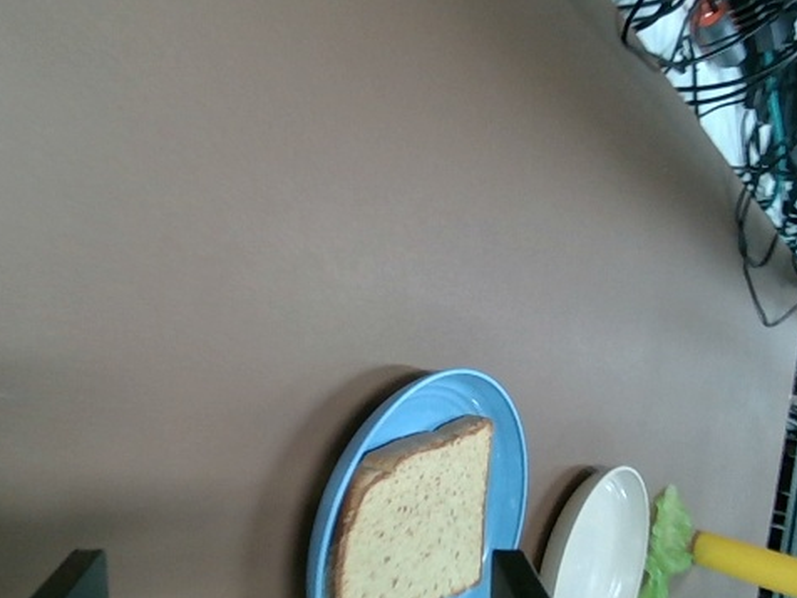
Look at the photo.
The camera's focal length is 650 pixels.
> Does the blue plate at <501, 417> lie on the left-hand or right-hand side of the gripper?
Right.
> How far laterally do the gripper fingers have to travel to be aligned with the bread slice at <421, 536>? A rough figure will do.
Right: 2 in.
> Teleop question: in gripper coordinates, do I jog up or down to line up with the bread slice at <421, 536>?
Down.
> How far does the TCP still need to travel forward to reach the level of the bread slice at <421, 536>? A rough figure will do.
8 in.
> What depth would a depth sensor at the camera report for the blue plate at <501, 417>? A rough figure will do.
17 in.
